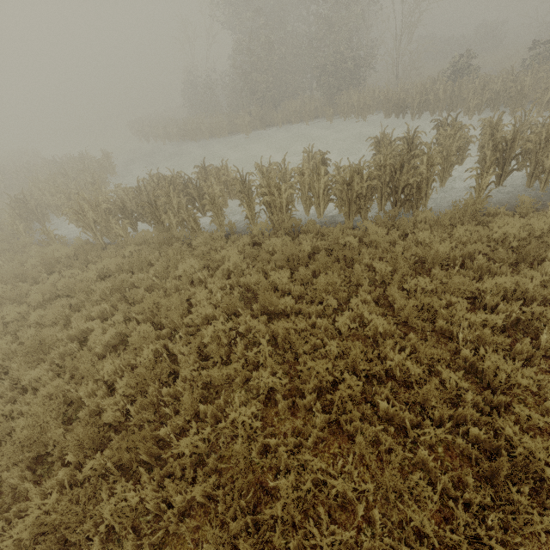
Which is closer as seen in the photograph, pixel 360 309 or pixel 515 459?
pixel 515 459

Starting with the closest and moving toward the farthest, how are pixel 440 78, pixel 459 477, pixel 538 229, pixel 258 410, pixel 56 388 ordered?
pixel 459 477
pixel 258 410
pixel 56 388
pixel 538 229
pixel 440 78

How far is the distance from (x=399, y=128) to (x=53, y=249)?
19.2 meters

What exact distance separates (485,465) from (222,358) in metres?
4.28

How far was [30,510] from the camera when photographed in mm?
3582

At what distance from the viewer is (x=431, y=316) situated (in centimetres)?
519

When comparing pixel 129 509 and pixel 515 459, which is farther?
pixel 129 509

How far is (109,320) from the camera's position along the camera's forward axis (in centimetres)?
671

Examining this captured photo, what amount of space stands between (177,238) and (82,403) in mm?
5820

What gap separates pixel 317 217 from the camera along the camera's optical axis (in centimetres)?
952

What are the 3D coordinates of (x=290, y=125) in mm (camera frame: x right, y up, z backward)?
(1379, 12936, -23859)

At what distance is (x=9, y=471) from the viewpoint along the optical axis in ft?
15.1

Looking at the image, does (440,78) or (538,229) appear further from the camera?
(440,78)

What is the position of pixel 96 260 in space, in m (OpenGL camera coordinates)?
(-6.27, 0.50, -9.67)

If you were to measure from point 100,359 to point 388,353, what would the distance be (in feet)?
18.9

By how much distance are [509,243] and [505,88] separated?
14.3m

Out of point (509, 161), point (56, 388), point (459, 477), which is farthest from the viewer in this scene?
point (509, 161)

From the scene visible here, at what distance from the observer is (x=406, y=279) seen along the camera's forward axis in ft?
20.7

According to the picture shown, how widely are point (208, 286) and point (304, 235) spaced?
333 centimetres

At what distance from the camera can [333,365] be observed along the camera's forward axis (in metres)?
4.80

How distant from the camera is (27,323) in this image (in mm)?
7777

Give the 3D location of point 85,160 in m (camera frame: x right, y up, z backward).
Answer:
(-15.00, 9.08, -21.77)
